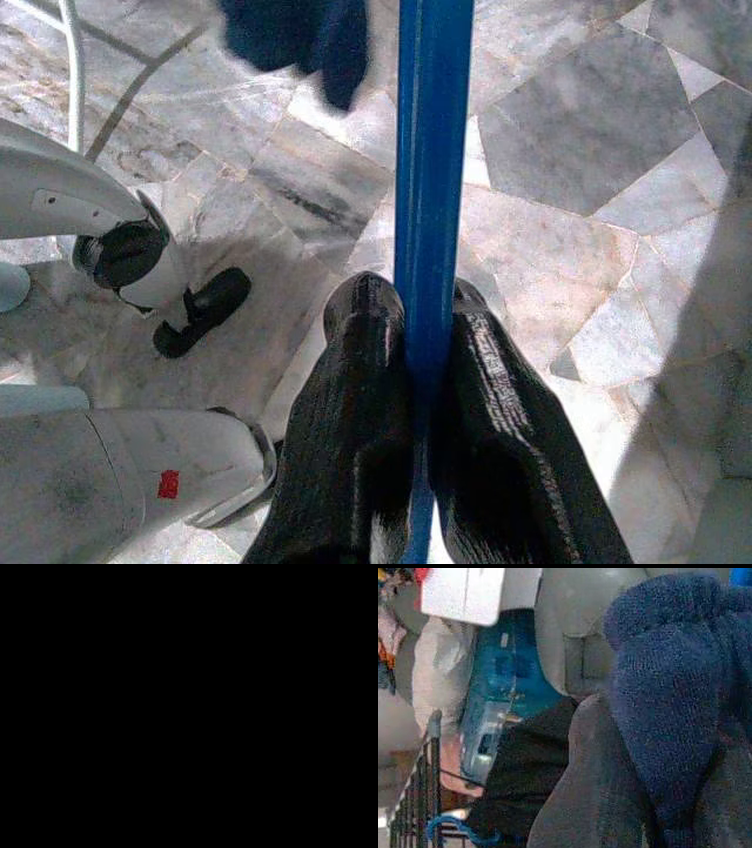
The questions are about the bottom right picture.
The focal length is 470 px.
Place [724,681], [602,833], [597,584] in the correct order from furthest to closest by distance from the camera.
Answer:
[597,584]
[724,681]
[602,833]

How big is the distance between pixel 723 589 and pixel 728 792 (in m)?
0.045

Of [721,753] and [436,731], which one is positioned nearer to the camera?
[721,753]

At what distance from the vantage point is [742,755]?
0.067 meters

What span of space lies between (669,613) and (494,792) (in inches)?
35.34

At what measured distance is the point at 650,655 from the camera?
66 mm

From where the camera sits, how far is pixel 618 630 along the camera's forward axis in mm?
73

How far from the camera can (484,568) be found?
1.111 metres

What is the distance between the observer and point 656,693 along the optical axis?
64mm

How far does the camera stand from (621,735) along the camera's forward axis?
0.070 meters

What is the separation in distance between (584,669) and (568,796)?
3.525 ft

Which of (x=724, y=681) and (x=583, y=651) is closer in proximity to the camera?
(x=724, y=681)

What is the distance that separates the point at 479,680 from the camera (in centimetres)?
129.1

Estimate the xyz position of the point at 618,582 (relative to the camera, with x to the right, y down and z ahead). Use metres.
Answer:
(0.105, -0.247, 0.912)

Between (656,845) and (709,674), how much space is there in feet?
0.083

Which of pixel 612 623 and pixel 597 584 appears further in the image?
pixel 597 584

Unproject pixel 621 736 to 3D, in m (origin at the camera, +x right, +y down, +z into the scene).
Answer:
(0.009, 0.004, 0.072)

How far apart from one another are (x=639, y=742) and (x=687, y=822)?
13mm

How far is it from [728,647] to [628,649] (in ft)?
0.082

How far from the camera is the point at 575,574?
0.973 meters

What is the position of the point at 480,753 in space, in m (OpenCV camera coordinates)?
(-0.243, 0.133, 1.422)

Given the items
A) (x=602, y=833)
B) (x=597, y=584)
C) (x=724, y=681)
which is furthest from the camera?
(x=597, y=584)

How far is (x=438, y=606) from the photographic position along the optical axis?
115.7 cm
